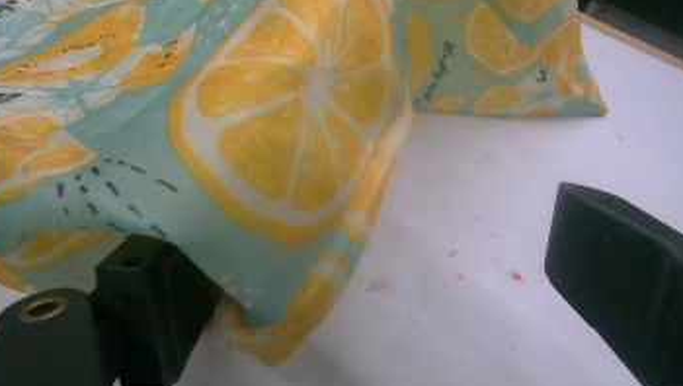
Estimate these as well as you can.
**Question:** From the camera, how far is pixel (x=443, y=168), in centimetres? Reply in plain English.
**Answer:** 20.6 cm from the camera.

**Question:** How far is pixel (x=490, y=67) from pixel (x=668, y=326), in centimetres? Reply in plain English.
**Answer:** My estimate is 18.3 cm.

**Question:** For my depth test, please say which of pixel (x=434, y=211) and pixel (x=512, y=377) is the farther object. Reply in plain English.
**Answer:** Farther: pixel (x=434, y=211)

